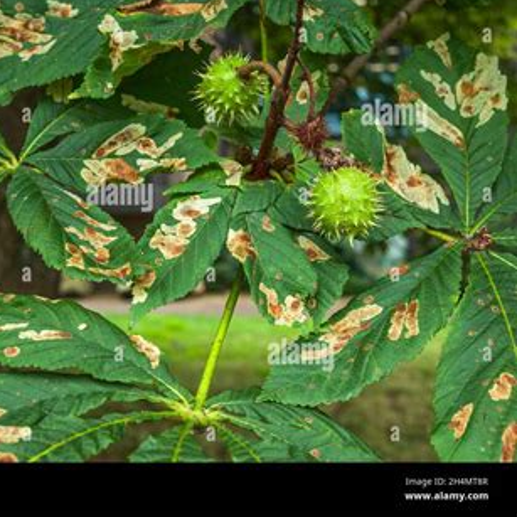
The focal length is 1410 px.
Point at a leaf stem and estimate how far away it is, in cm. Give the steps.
Pixel: (218, 344)
Edges: (196, 410), (241, 270)
Size in pixels = √((241 − 196)² + (410 − 270)²) = 147 px
Actual size ≈ 10.0 cm
Distance = focal length × actual size ÷ size in pixels = 1410 × 10.0 ÷ 147 = 95.9 cm
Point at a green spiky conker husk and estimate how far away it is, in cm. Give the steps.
Pixel: (346, 202)
Edges: (327, 236), (362, 172)
Size in pixels = √((362 − 327)² + (236 − 172)²) = 73 px
Actual size ≈ 5.1 cm
Distance = focal length × actual size ÷ size in pixels = 1410 × 5.1 ÷ 73 = 98.5 cm
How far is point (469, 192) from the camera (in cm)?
106.4
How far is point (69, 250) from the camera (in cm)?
97.9
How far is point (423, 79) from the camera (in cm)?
108.4
